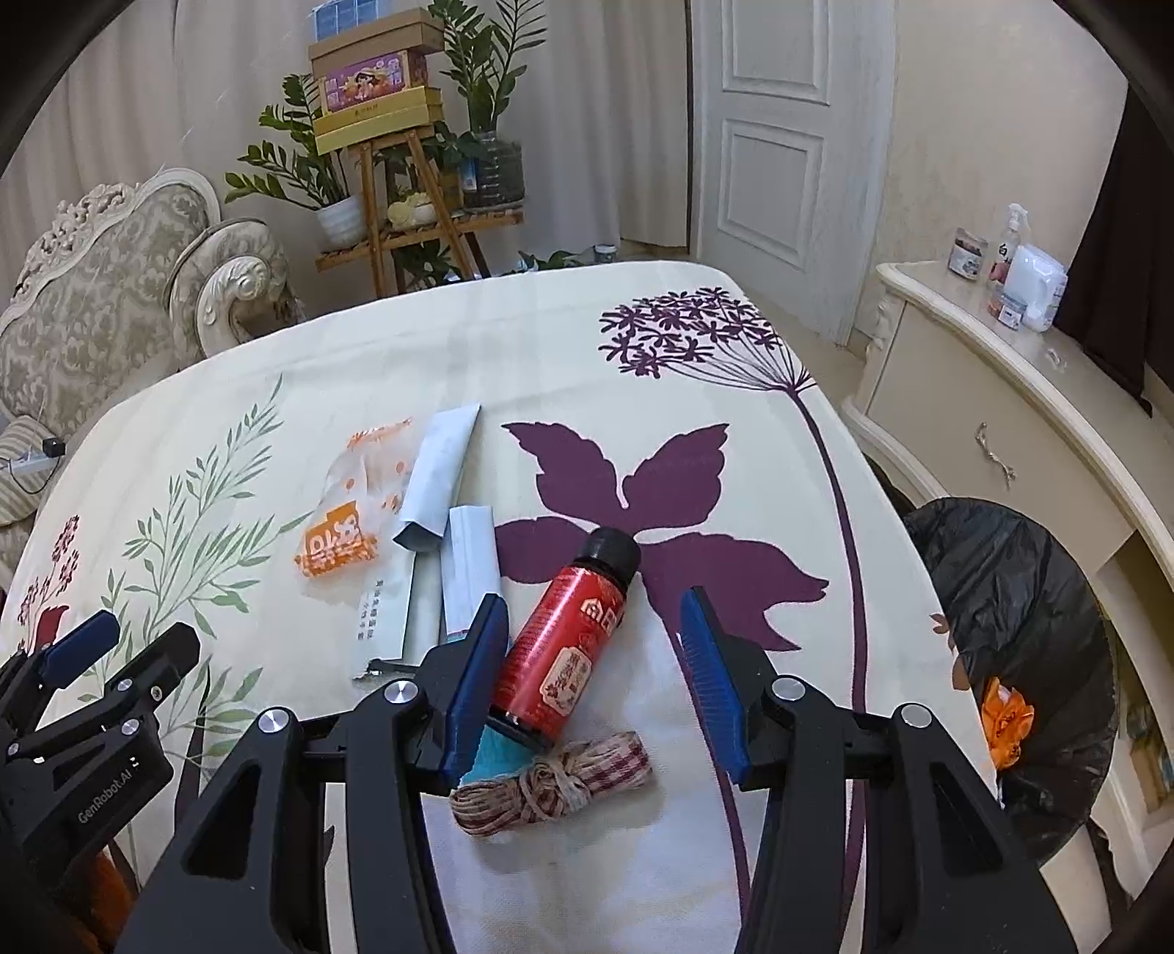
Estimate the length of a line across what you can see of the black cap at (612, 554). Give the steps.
Physical size ~ 1.8 cm
Edges: (586, 539), (637, 569)
Size in pixels = sqrt((637 - 586)**2 + (569 - 539)**2) = 59 px
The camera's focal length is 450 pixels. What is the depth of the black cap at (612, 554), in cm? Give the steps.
Distance = focal length * physical size / size in pixels = 450 * 1.8 / 59 = 13.7 cm
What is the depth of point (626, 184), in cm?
159.6
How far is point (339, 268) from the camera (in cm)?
102.6
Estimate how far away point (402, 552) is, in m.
0.15
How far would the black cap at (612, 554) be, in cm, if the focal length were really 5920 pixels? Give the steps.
Distance = focal length * physical size / size in pixels = 5920 * 1.8 / 59 = 180.6 cm
